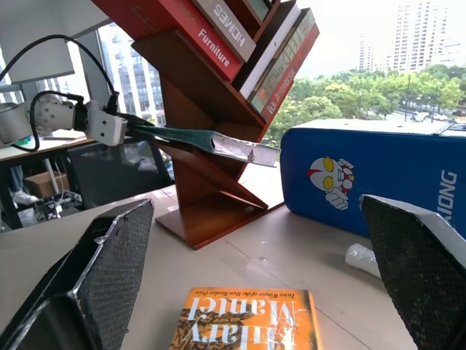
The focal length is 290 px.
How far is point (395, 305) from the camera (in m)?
0.080
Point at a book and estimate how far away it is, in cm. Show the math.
Location: (220, 317)
Edges: (180, 318), (316, 318)
Size in pixels = 316 - 180 = 136 px
Physical size ≈ 14.6 cm
Distance from the camera = focal length · physical size / size in pixels = 290 · 14.6 / 136 = 31.1 cm
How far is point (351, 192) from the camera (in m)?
0.455
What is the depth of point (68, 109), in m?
0.438
